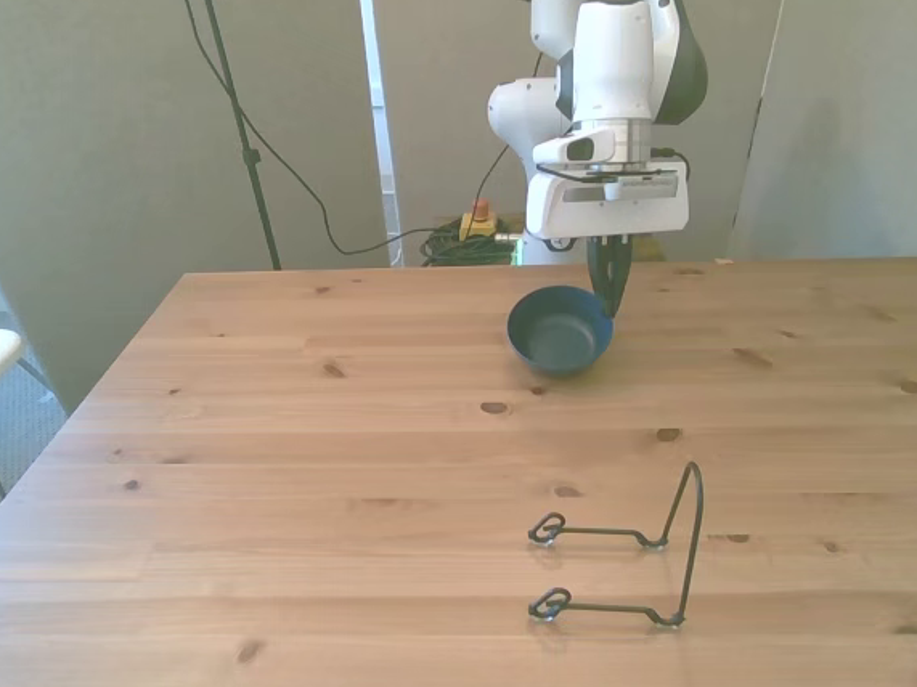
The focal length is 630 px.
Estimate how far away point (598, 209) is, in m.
0.701
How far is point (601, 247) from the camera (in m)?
0.720
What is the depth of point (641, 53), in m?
0.654
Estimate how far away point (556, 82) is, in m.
0.744
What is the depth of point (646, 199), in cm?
72.0
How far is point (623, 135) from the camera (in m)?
0.667
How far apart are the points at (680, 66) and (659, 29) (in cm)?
7.3
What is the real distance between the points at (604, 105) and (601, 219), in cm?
12.1
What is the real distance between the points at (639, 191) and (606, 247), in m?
0.074
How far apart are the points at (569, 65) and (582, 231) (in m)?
0.192
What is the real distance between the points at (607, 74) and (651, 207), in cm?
15.8
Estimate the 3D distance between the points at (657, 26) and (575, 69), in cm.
17.0
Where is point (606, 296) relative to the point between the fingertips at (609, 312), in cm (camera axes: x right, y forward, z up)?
-0.8, -1.9, 1.9
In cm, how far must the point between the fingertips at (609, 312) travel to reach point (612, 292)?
2.8
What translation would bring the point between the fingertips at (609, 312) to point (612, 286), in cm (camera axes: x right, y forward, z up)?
0.0, -1.8, 3.0
